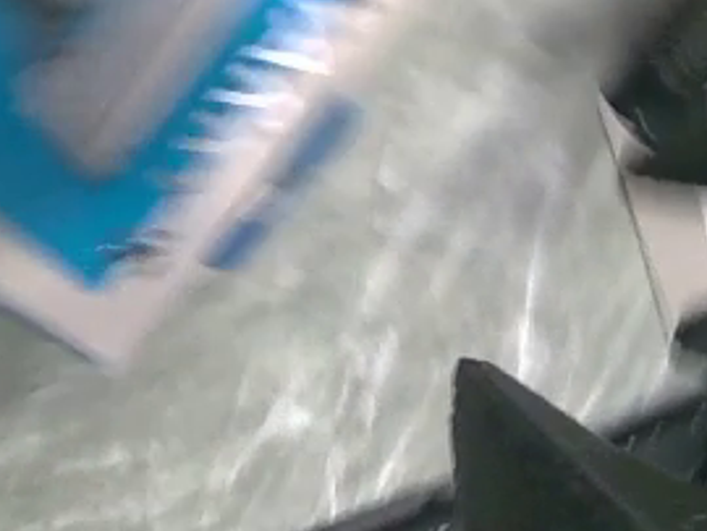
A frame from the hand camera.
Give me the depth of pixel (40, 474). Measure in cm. 25.4
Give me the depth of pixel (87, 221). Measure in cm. 18.8
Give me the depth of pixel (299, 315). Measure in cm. 29.3
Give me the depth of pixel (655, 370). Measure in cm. 46.4
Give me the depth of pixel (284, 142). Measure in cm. 21.1
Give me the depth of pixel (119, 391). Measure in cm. 25.9
